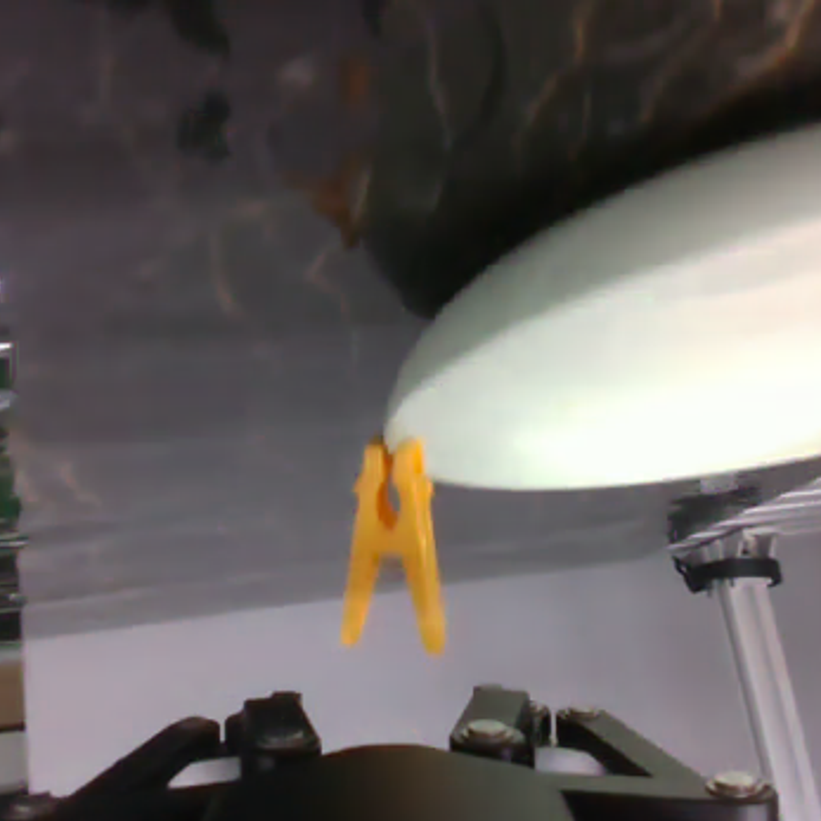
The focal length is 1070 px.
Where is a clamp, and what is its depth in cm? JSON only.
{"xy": [396, 545], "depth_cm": 26.7}
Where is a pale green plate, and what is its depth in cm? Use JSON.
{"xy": [777, 282], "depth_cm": 26.0}
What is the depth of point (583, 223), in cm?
18.8
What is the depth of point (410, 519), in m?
0.262
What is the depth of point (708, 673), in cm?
94.0
